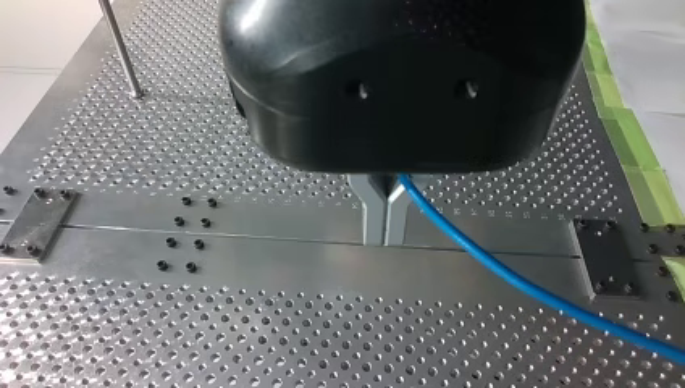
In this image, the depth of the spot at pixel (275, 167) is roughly 617 mm.
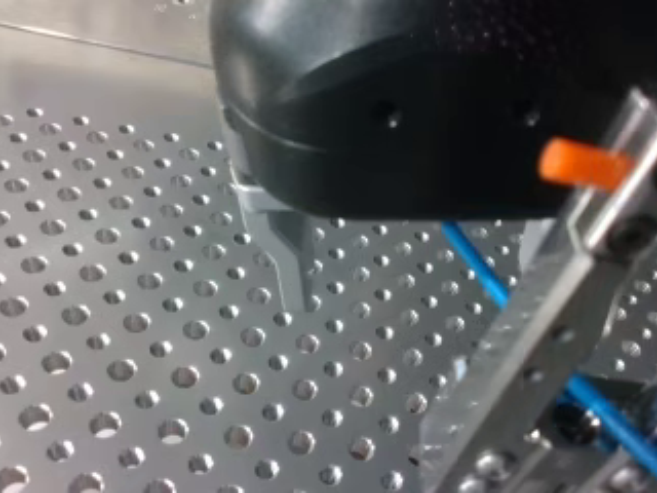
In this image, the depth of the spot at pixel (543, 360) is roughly 63 mm.
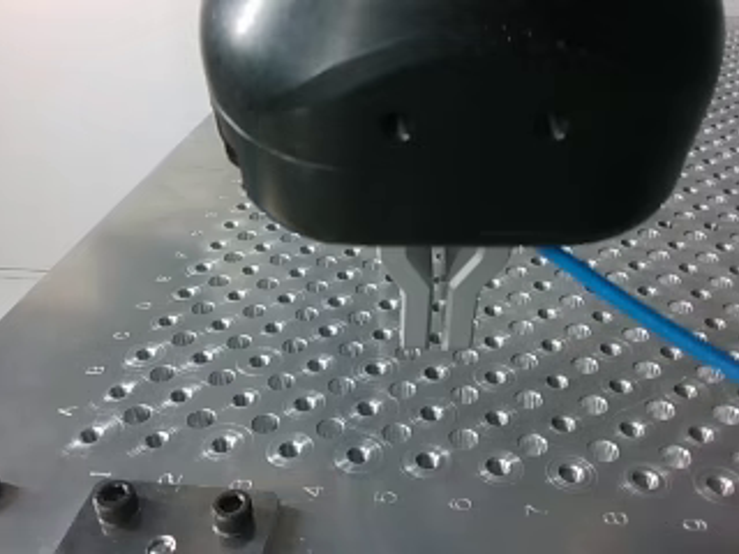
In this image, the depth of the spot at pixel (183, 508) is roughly 180 mm.
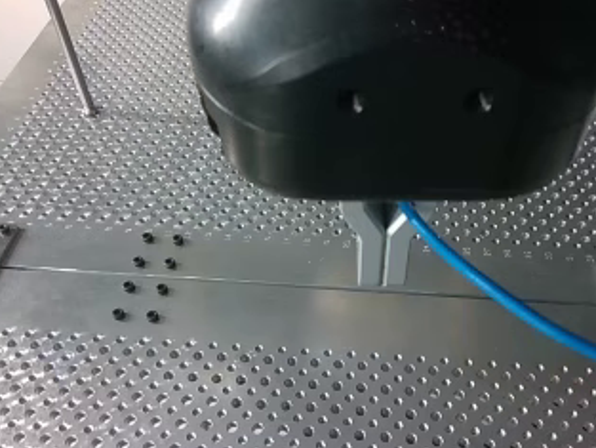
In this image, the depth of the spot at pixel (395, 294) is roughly 531 mm.
